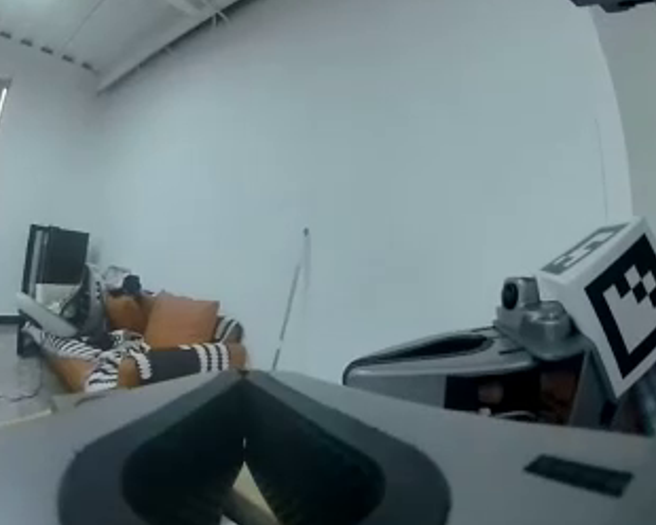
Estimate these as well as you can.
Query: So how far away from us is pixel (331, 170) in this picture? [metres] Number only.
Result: 1.462
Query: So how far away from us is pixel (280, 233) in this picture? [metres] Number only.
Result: 1.581
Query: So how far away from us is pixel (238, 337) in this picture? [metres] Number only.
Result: 1.628
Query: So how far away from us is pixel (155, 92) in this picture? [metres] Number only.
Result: 2.205
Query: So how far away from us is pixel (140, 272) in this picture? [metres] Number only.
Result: 2.141
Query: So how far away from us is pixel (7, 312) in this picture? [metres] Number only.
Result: 2.175
